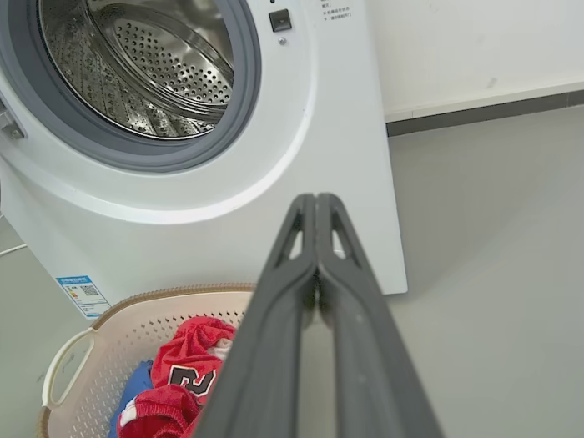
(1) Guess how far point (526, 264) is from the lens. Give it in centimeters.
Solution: 69.8 centimeters.
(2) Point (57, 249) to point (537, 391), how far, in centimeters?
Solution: 75.4 centimeters.
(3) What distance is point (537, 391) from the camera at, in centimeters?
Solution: 54.1 centimeters.
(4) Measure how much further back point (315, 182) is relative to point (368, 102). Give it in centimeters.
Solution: 7.9 centimeters.
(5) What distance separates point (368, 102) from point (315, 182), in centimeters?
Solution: 13.2 centimeters.
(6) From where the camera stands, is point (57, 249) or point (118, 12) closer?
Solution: Point (57, 249).
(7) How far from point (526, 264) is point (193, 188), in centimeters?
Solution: 56.9 centimeters.
